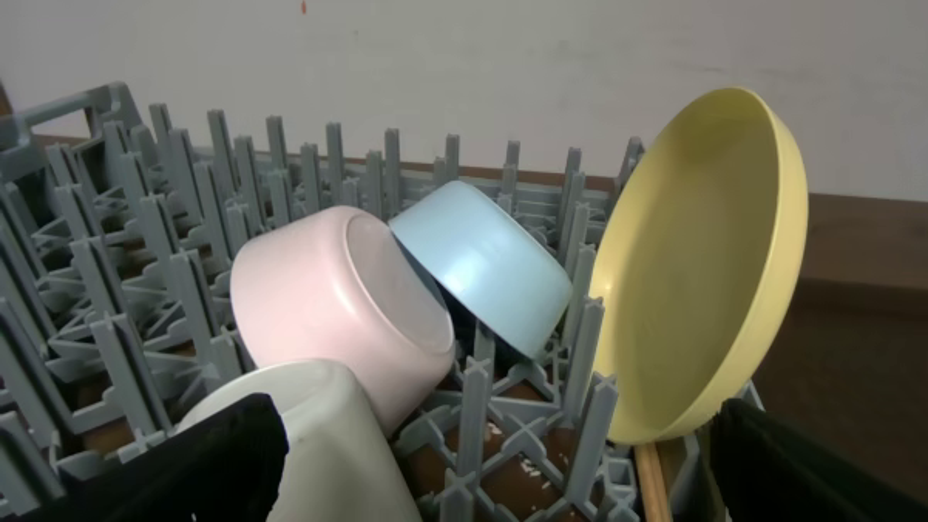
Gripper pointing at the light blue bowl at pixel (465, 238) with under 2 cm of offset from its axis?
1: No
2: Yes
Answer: 1: No
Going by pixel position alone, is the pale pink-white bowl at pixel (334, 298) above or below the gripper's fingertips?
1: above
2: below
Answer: 1: above
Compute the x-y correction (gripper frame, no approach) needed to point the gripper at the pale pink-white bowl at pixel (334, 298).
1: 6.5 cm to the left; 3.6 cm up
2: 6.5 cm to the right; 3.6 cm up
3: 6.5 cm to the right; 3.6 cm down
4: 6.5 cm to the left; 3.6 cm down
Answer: 4: 6.5 cm to the left; 3.6 cm down
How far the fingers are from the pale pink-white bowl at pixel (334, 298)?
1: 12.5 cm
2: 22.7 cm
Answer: 1: 12.5 cm
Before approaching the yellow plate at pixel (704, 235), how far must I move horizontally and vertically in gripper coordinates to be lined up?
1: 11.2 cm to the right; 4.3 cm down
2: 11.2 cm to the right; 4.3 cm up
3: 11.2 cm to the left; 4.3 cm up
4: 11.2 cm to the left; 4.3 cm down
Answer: 1: 11.2 cm to the right; 4.3 cm down
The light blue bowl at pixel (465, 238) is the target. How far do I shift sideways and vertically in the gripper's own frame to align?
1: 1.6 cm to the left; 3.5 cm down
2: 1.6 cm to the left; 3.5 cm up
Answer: 1: 1.6 cm to the left; 3.5 cm down
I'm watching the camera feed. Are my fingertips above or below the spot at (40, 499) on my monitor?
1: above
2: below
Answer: 1: above
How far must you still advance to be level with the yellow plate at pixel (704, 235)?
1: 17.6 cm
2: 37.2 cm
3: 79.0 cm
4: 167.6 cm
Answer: 1: 17.6 cm
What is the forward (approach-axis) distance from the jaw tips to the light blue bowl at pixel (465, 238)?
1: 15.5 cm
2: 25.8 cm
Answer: 1: 15.5 cm
